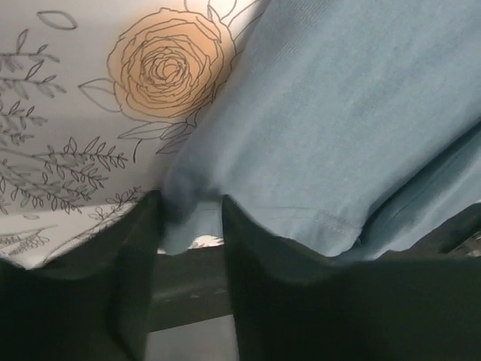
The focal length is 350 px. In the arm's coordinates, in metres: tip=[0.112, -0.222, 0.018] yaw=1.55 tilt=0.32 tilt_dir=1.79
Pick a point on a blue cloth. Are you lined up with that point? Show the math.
Blue cloth: pixel (344, 119)
Spot straight below the gripper: (187, 200)
Offset right in the picture ≈ 0.070 m
Offset up in the picture ≈ 0.025 m
Picture right, in the arm's axes = (cos(yaw), sin(yaw)) = (cos(1.55), sin(1.55)) = (0.021, 1.000)
Picture up, in the arm's axes = (-sin(yaw), cos(yaw)) = (-1.000, 0.021)
Move = offset right * picture right + offset up * picture up = 0.070 * (0.021, 1.000) + 0.025 * (-1.000, 0.021) = (-0.024, 0.071) m
Goal = tip + move = (0.112, -0.222) + (-0.024, 0.071) = (0.088, -0.151) m
Distance to move = sqrt((-0.024)^2 + 0.071^2) = 0.075 m
Lined up (within 0.02 m)? 0.075 >= 0.02, so no
